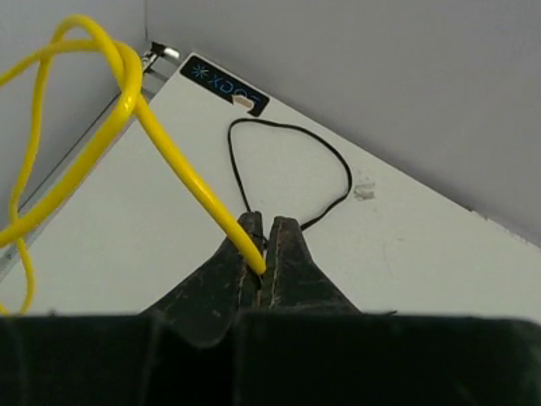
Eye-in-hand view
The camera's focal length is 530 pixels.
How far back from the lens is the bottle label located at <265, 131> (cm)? bottle label not found
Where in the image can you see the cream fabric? not visible
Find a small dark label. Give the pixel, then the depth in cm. <223, 84>, 64.5cm
